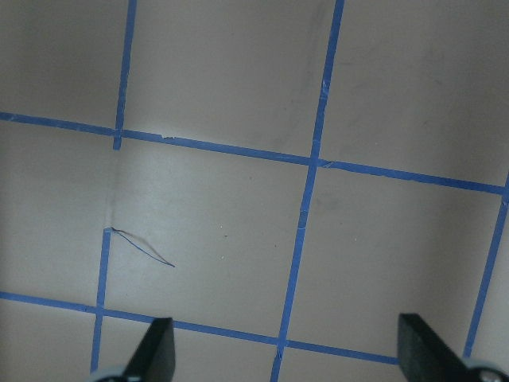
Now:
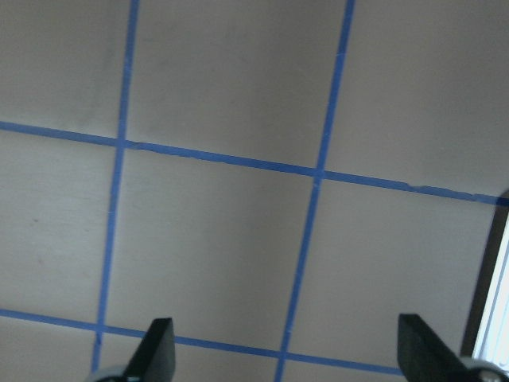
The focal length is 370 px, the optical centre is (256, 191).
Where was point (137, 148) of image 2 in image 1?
[329, 166]
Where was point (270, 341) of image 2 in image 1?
hidden
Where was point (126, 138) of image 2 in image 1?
[319, 157]
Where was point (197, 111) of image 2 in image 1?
[390, 131]
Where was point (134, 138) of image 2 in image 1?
[327, 157]
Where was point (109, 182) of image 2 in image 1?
[299, 199]
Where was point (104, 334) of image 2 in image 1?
[285, 348]
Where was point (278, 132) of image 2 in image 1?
[470, 151]
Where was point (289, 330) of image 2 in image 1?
[468, 347]
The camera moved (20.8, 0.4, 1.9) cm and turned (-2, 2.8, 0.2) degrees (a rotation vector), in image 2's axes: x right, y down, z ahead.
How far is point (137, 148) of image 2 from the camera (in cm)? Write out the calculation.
Match in image 1: (329, 166)
Lens distortion: small
Corrected for the turn = (329, 166) rotated by (2, -2.8, -0.2) degrees = (310, 153)
Shift in x = 310 - 137 = 173 px
Pixels from centre = 310 - 256 = 54 px
Depth = (focal length * move right - pixels from centre * move ahead) / shift = (370 * 20.8 - 54 * 1.9) / 173 = (7696 - 102.6) / 173 = 7593.4 / 173 = 43.9 cm
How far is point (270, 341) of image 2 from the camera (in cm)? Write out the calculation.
Match in image 1: hidden, so can't triangulate
Estimated depth ≈ 47.7 cm
